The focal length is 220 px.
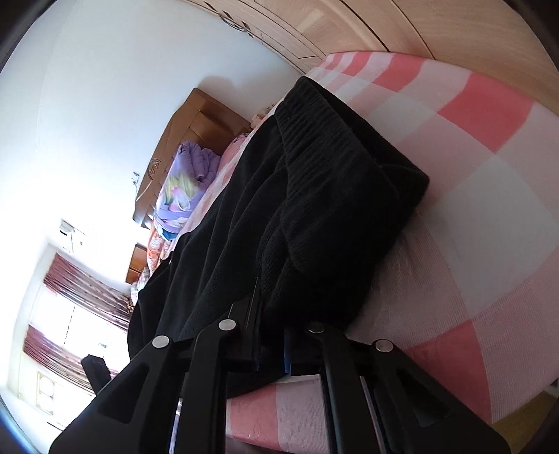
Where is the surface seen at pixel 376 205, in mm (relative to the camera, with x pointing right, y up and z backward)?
(39, 11, -83)

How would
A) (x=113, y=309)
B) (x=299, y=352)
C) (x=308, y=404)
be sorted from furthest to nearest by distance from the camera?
1. (x=113, y=309)
2. (x=308, y=404)
3. (x=299, y=352)

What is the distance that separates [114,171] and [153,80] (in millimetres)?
1167

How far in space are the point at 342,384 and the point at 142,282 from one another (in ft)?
12.188

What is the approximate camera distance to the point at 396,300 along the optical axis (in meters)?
0.084

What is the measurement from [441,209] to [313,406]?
119 mm

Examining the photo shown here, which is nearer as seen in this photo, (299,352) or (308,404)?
(299,352)

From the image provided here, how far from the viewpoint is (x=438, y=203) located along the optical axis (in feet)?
0.275

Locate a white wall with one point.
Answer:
(104, 87)

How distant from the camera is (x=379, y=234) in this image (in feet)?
0.295

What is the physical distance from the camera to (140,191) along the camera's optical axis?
2.004 m

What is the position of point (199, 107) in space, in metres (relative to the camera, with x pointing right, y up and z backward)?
(-0.647, 0.996, -1.427)

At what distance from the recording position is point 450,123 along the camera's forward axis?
8.7 centimetres

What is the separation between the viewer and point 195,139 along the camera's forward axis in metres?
1.583

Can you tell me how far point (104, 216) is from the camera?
227.6 cm

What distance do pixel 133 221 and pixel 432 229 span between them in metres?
3.053

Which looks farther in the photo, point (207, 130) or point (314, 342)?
point (207, 130)

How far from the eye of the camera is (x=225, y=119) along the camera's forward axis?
1.542 meters
